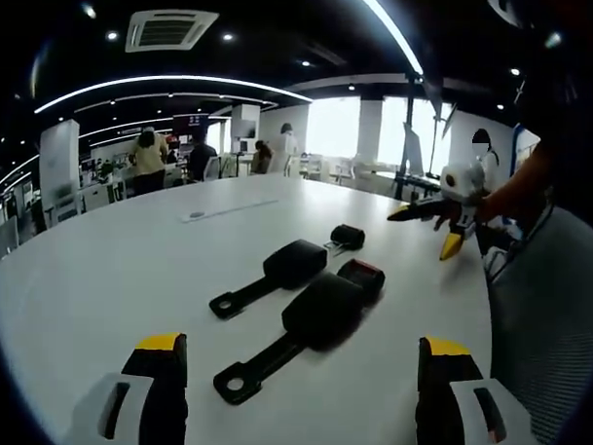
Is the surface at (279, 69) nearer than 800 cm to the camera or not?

Yes

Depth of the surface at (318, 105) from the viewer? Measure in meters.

4.596 m

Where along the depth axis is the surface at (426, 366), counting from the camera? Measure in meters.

0.063 m

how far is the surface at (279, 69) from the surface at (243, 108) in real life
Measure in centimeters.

176.2 cm

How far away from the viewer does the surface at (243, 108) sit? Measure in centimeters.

485.8 cm

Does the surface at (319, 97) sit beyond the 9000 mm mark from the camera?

No

